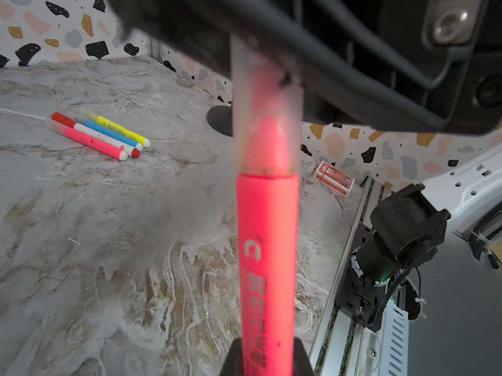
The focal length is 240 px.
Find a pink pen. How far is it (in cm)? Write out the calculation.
Location: (264, 290)
Edges: (238, 228), (297, 226)
Apparent size = √((297 − 238)² + (228 − 226)²) = 59 px
Physical size ≈ 1.3 cm
Distance from the camera = focal length × physical size / apparent size = 240 × 1.3 / 59 = 5.3 cm
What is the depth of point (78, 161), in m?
0.364
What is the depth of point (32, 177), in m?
0.322
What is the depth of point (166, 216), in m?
0.353
